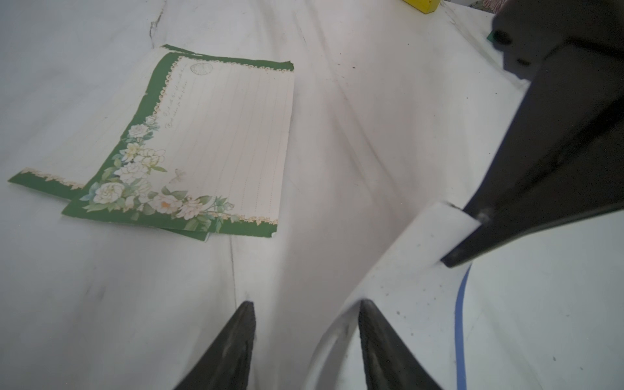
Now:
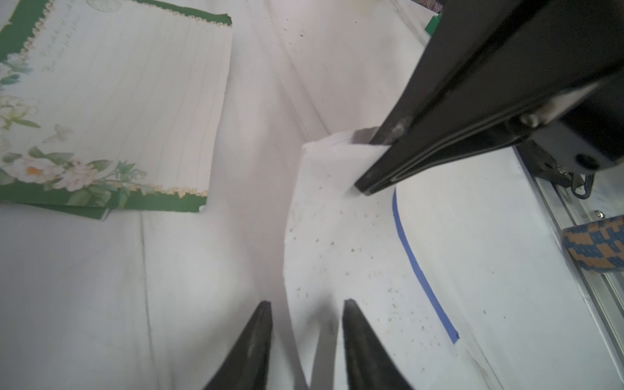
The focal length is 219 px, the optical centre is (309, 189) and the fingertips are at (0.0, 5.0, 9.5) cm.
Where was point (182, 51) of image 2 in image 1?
[256, 100]
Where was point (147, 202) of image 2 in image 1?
[234, 228]
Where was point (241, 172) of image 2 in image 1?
[303, 202]
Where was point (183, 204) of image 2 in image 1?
[259, 230]
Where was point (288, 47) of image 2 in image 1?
[342, 81]
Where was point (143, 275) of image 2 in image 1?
[233, 286]
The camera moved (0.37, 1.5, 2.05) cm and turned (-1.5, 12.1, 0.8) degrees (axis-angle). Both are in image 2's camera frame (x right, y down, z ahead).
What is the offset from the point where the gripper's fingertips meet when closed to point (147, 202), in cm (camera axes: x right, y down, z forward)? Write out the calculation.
Match in image 1: (234, 228)
Lens distortion: small
Without the rotation = (234, 228) rotated by (1.5, -12.1, -0.8) degrees = (179, 227)
Disparity in x = 179 - 147 = 32 px
Pixels from centre = 179 - 309 = -130 px
Depth = (focal length × move right - pixels from centre × move ahead) / disparity = (219 × 0.37 - (-130) × 2.05) / 32 = (81.03 - (-266.5)) / 32 = 347.53 / 32 = 10.9 cm
Right of the camera = (x - centre x) × depth / focal length = (147 - 309) × 10.9 / 219 = -8.1 cm
Down from the camera = (y - centre y) × depth / focal length = (202 - 189) × 10.9 / 219 = 0.6 cm
From the fingertips = (right, down, depth) - fingertips = (-8.1, 0.6, 10.9) - (0.0, 5.0, 9.5) = (-8.1, -4.4, 1.4) cm
If I closed now, would that point be between the fingertips? no
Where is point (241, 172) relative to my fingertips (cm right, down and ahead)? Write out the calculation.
Match in image 1: (303, 202)
Lens distortion: small
Without the rotation = (303, 202) rotated by (1.5, -12.1, -0.8) degrees = (256, 197)
Disparity in y = 197 - 172 = 25 px
Pixels from centre = 197 - 189 = 8 px
Depth = (focal length × move down - pixels from centre × move ahead) / disparity = (219 × 1.5 - 8 × 2.05) / 25 = (328.5 - 16.4) / 25 = 312.1 / 25 = 12.5 cm
Right of the camera = (x - centre x) × depth / focal length = (241 - 309) × 12.5 / 219 = -3.9 cm
Down from the camera = (y - centre y) × depth / focal length = (172 - 189) × 12.5 / 219 = -1.0 cm
From the fingertips = (right, down, depth) - fingertips = (-3.9, -1.0, 12.5) - (0.0, 5.0, 9.5) = (-3.9, -6.0, 3.0) cm
If I closed now, would that point be between the fingertips? no
